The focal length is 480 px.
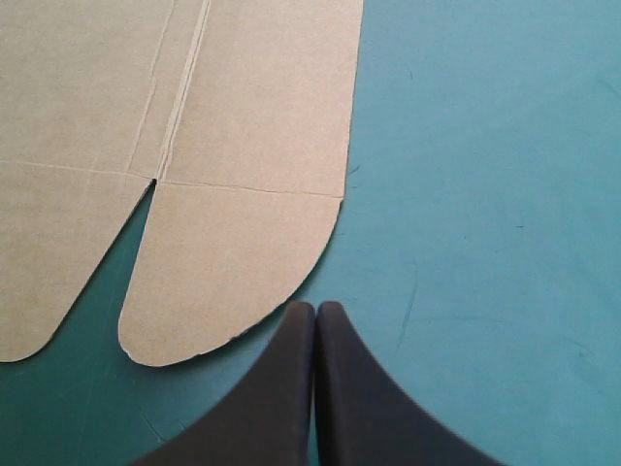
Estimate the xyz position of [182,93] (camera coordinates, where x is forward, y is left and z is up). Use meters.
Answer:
(0.278, 0.073, 0.067)

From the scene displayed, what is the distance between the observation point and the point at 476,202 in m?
0.246

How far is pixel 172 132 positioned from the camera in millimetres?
267

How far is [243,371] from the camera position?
21.5 cm

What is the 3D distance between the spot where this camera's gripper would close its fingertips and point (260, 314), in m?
0.107

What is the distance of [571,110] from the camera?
0.269 m

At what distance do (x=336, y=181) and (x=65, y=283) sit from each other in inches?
5.62

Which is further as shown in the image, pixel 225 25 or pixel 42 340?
pixel 225 25

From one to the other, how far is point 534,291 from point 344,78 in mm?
153

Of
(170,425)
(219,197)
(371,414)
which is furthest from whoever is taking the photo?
(219,197)

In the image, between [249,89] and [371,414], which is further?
[249,89]

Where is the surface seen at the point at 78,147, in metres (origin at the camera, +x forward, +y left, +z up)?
(0.264, 0.126, 0.035)

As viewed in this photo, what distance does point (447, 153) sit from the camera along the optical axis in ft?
0.848

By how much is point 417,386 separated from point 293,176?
119 millimetres

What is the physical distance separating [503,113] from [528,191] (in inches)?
1.94

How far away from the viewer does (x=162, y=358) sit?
218 mm

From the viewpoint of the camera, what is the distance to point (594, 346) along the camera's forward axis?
21.6 centimetres

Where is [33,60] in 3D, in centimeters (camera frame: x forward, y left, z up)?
(28.9, 16.5, 8.9)

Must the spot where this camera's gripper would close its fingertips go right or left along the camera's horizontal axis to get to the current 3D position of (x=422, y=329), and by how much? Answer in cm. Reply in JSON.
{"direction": "right", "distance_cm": 5.1}

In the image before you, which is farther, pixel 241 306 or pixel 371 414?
pixel 241 306

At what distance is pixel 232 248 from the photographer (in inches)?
9.40

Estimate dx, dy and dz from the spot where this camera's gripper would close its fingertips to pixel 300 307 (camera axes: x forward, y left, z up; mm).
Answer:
(-10, 3, 9)

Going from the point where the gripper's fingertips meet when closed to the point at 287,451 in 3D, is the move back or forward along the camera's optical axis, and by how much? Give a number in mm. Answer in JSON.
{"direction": "back", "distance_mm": 61}

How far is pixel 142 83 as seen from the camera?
281 millimetres

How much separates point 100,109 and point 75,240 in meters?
0.079

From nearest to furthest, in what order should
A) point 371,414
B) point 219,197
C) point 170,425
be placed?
point 371,414 < point 170,425 < point 219,197

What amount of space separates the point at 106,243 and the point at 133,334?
4.9cm
